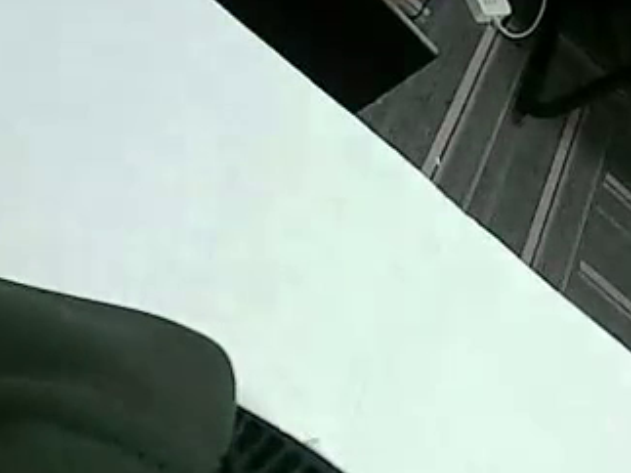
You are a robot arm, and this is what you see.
[request] Depth of pixel column 516, row 430 from the viewer in centimeters? Tell me briefly.
[reply] It's about 41.6cm away.
[request] Depth of pixel column 20, row 262 from the viewer in centimeters? Tell me briefly.
[reply] It's about 32.1cm away.
[request] Depth of pixel column 176, row 278 from the viewer in centimeters? Tell me briefly.
[reply] It's about 35.4cm away.
[request] Depth of pixel column 549, row 319 from the viewer in centimeters? Tell me briefly.
[reply] It's about 45.8cm away.
